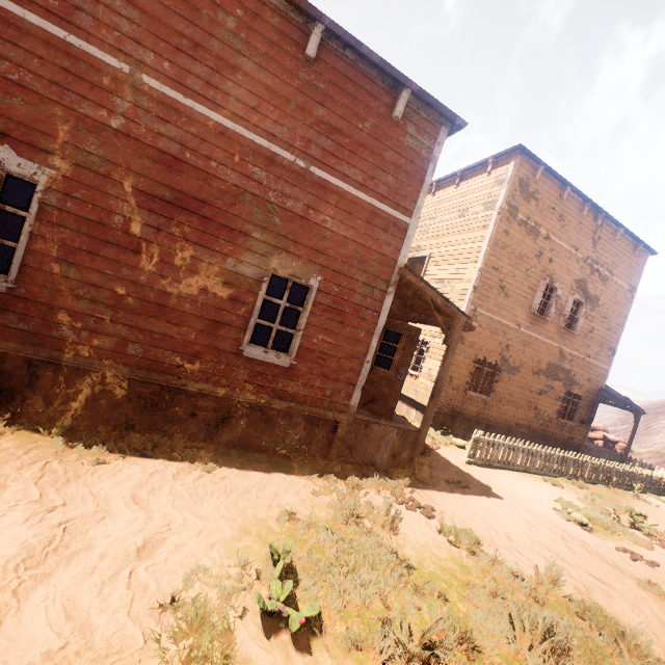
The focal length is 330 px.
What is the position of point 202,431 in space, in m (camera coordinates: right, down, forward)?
(-2.23, 1.70, 5.68)

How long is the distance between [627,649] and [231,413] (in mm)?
5877

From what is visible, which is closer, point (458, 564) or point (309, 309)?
point (458, 564)

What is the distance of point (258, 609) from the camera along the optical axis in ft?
9.42

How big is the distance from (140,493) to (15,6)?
6068 millimetres

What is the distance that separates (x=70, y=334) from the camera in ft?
15.4

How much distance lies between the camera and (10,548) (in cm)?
272

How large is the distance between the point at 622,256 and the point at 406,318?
13.8m

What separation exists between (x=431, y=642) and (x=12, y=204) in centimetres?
1183

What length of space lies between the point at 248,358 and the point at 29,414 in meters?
3.02

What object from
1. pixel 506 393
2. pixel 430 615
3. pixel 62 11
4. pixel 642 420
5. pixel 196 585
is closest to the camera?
pixel 196 585

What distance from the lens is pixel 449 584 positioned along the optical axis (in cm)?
400

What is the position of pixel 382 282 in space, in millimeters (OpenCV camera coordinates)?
(986, -986, 6504)

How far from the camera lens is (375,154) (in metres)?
6.09

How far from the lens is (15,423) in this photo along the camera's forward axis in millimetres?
4461

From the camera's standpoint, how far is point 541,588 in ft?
14.8

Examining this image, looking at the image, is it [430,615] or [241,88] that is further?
[241,88]

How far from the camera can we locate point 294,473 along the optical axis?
223 inches

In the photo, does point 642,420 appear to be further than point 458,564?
Yes

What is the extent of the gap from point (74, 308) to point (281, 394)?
335 cm

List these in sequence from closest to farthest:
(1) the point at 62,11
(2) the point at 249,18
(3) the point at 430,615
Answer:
1. (3) the point at 430,615
2. (1) the point at 62,11
3. (2) the point at 249,18

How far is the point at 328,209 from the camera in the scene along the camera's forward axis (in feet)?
19.3

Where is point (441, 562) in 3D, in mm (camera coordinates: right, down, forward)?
(1440, 3053, 4410)
